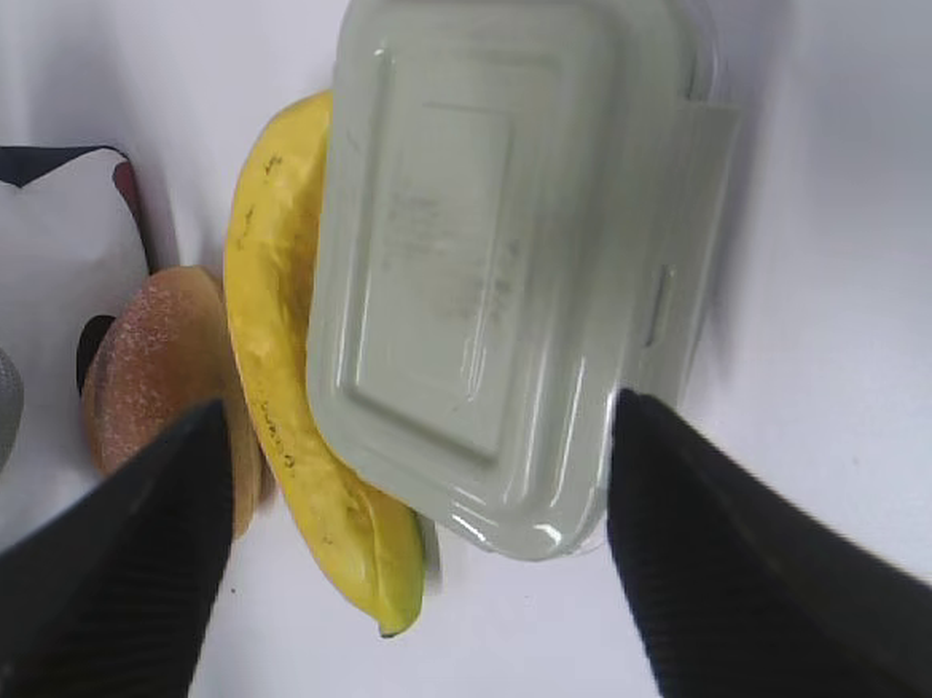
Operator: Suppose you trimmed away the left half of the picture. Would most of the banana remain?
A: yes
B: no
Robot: B
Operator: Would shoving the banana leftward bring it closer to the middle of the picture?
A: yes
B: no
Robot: B
